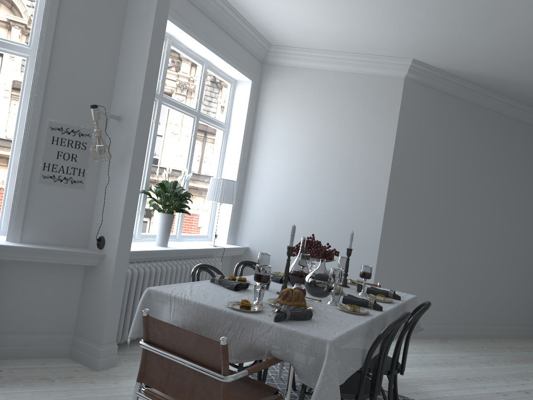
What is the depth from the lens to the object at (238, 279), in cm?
303.5
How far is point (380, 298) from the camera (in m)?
3.20
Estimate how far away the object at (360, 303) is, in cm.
289.5
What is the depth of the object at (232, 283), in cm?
279.9
